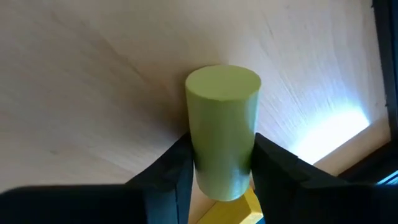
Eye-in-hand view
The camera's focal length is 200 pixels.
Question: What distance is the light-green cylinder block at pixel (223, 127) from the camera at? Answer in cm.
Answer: 7.6

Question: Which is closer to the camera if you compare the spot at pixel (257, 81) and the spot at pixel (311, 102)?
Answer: spot at pixel (257, 81)

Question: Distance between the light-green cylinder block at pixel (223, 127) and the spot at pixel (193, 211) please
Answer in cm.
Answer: 10.2

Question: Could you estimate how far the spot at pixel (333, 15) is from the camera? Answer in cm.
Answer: 9.2

